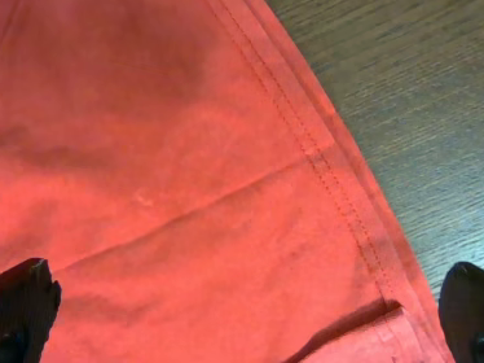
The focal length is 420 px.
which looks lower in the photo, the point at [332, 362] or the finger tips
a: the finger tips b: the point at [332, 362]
b
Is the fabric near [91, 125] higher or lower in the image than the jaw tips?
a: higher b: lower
a
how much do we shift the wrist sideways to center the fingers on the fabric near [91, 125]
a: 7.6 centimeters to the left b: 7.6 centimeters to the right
a
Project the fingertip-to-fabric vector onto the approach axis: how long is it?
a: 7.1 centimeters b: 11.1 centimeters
b
